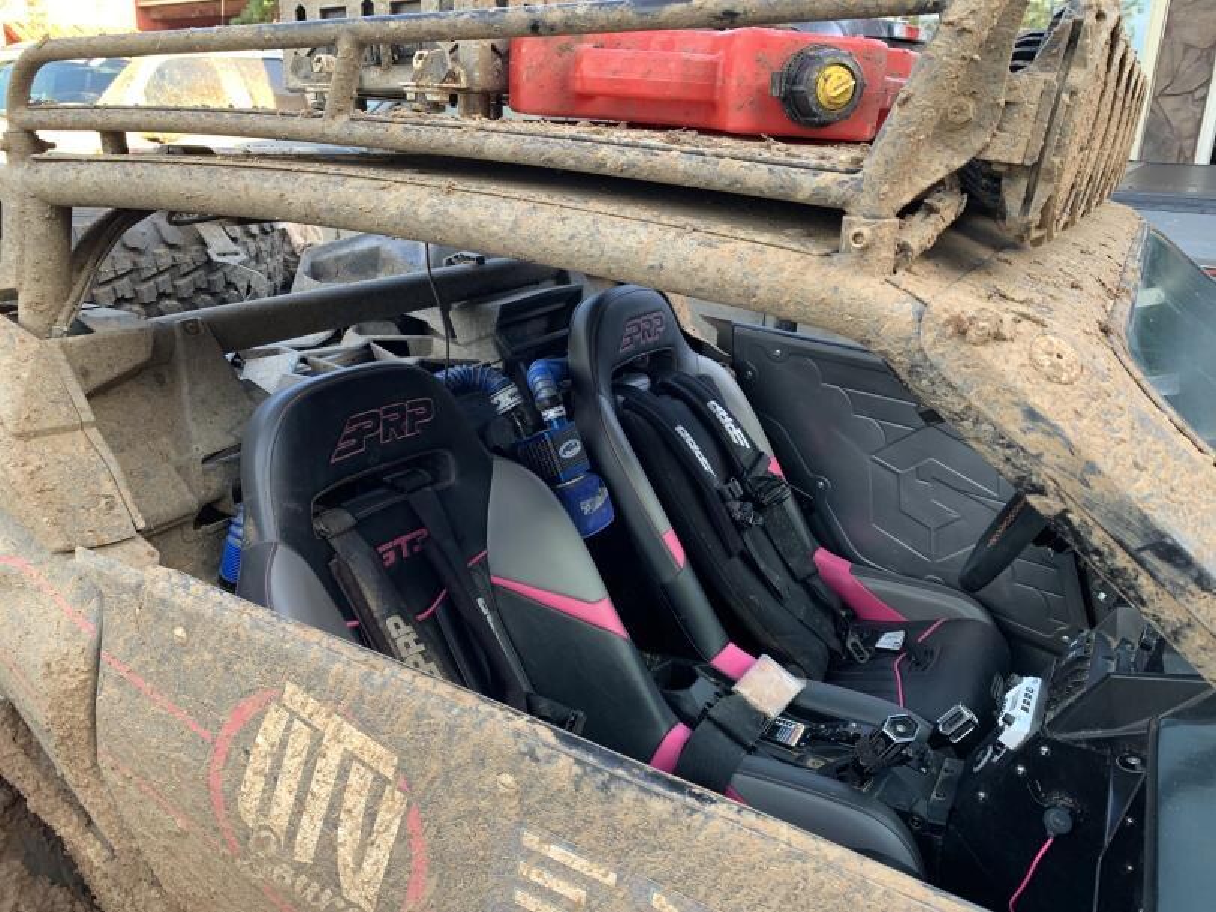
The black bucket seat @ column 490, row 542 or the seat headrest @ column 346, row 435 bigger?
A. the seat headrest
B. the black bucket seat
B
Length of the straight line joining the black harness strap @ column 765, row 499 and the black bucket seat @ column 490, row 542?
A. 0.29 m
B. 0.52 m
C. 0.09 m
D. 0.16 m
B
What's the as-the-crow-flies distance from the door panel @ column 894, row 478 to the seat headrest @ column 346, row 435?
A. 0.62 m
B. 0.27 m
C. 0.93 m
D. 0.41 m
C
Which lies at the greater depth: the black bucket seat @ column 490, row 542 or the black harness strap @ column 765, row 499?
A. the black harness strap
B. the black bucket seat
A
